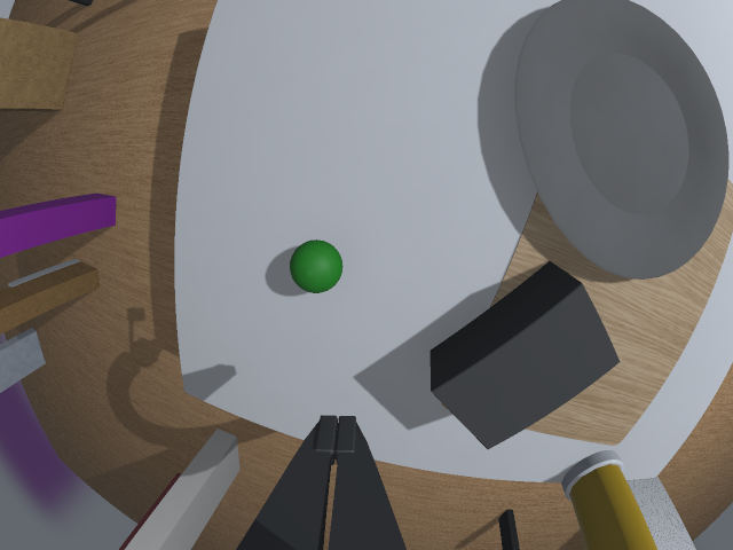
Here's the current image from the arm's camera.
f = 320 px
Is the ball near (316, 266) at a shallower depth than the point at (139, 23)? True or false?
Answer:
true
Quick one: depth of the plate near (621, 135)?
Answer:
Somewhere near 192 millimetres.
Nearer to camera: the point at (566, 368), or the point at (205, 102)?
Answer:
Closer: the point at (566, 368)
